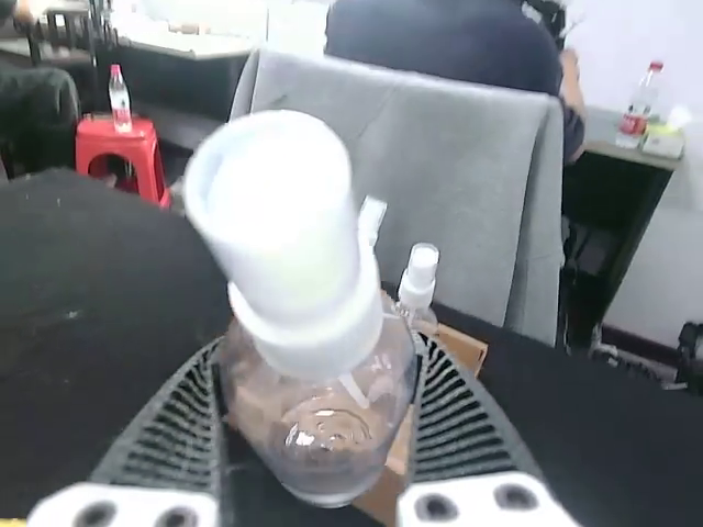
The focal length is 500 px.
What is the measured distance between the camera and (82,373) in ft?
1.28

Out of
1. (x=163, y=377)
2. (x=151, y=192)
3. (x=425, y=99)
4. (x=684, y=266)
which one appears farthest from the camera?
(x=151, y=192)

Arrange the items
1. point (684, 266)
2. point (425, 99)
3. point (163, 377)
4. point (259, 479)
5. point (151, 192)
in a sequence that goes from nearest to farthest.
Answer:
1. point (259, 479)
2. point (163, 377)
3. point (425, 99)
4. point (684, 266)
5. point (151, 192)

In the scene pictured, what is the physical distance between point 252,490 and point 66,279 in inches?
12.13

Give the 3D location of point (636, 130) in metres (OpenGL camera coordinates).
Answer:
(0.862, 0.381, -1.482)

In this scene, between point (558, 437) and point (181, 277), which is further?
point (181, 277)

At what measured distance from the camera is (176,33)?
7.026 ft

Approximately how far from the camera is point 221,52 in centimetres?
191.6

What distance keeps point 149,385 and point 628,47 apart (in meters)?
1.72

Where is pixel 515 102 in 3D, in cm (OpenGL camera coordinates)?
(21.4, 19.6, -62.9)

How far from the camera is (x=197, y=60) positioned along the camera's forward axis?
6.619 ft

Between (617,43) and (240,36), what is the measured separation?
1424mm

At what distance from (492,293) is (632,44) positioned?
4.257 ft

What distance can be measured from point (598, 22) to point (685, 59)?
0.918 ft

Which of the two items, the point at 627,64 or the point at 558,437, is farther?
the point at 627,64

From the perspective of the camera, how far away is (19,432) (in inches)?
13.36

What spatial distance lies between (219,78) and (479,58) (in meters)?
1.58

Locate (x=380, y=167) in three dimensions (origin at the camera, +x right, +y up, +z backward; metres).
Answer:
(0.051, 0.131, -0.714)

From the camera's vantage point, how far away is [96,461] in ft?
1.07

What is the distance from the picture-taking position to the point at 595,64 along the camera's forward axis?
5.280ft

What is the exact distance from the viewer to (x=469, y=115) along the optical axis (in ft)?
2.14

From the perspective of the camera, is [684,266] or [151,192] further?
[151,192]

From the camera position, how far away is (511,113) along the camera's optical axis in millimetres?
634
